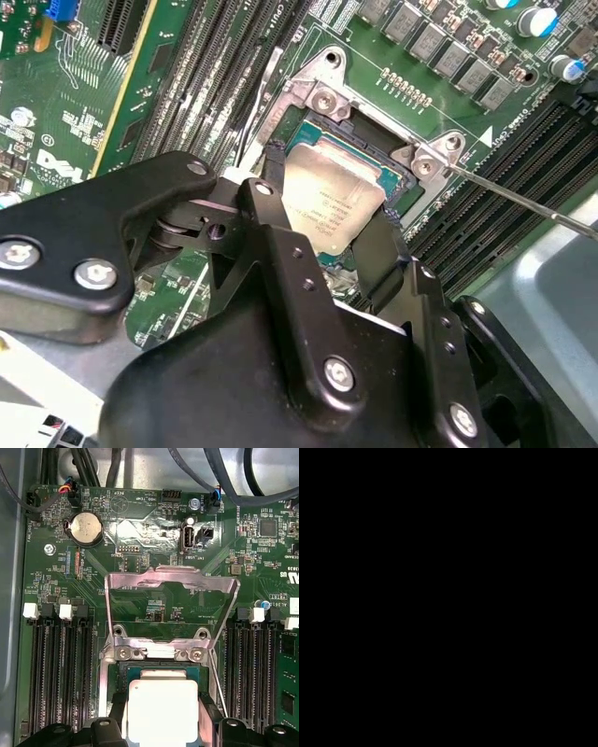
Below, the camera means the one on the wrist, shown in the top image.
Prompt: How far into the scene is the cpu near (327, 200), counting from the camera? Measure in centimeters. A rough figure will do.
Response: 15 cm

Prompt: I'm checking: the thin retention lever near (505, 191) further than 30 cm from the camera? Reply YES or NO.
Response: NO

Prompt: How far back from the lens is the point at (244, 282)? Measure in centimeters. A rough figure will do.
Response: 9 cm

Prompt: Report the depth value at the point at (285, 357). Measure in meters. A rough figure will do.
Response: 0.07 m

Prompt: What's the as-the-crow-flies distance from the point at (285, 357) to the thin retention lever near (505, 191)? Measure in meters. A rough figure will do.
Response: 0.09 m

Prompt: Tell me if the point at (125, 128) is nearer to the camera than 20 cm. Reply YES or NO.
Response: YES

